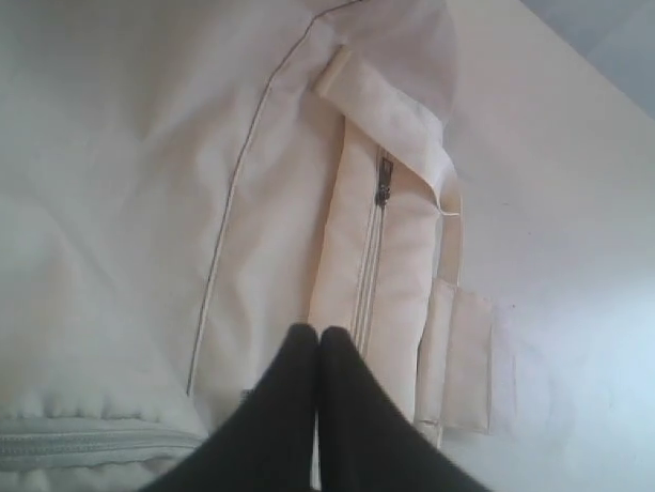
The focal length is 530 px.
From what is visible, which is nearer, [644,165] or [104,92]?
[104,92]

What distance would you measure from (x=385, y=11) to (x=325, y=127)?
0.081 m

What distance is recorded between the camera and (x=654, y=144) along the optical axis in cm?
60.5

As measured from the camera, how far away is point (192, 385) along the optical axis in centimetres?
28.8

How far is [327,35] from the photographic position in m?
0.332

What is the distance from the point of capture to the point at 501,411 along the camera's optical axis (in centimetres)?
42.9

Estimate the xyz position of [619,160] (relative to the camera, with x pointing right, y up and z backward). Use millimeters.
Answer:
(315, 92, -575)

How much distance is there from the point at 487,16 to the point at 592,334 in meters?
0.353

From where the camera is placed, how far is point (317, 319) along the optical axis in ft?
1.067

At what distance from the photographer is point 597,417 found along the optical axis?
45.8cm

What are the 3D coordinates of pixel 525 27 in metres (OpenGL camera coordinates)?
(0.225, 0.249, -0.598)

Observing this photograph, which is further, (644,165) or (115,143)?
(644,165)

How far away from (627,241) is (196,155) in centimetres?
44.4

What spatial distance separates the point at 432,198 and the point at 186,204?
18.0cm

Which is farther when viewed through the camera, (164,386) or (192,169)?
(192,169)

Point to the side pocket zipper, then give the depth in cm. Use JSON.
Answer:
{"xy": [369, 258], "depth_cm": 35.0}

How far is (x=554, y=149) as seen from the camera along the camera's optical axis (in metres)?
0.548

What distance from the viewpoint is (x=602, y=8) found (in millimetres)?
604
